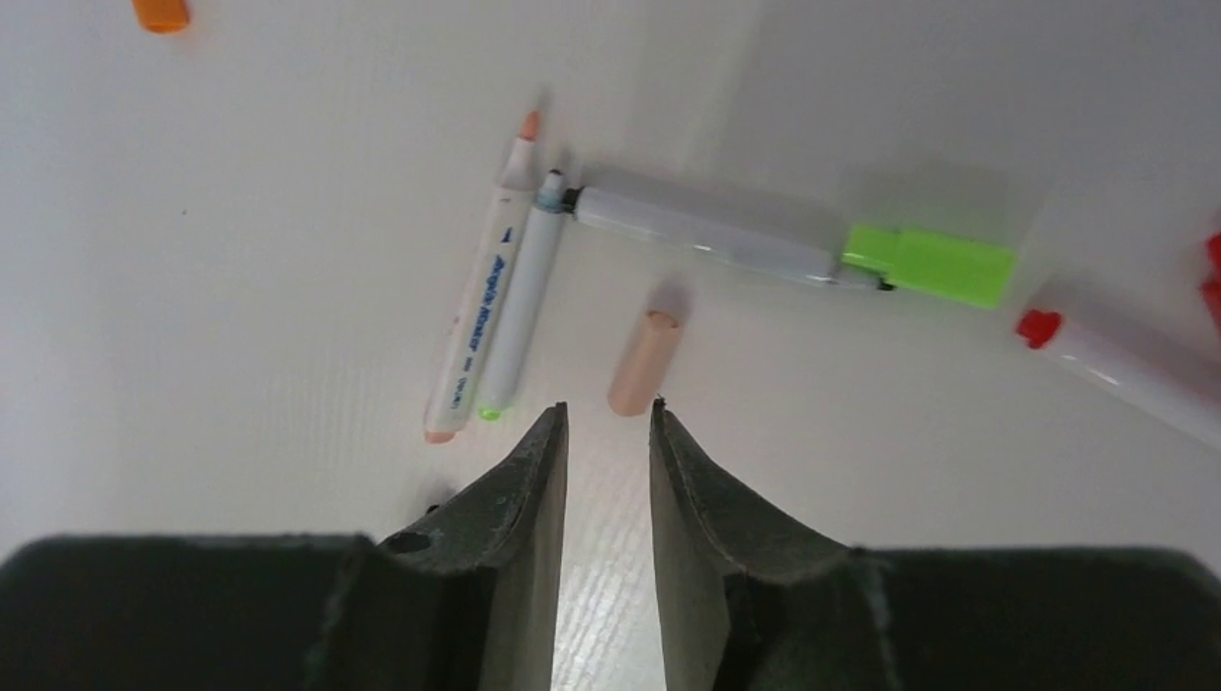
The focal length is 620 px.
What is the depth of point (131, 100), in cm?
21.6
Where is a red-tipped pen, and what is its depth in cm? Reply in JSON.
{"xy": [1131, 367], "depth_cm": 13.8}
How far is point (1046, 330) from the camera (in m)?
0.139
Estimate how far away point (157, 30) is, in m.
0.196
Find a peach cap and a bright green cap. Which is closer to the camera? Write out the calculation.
Peach cap: pixel (642, 363), depth ~ 17.8 cm
Bright green cap: pixel (936, 267), depth ~ 14.1 cm
Compare the depths: 14.1 < 17.8
Closer: bright green cap
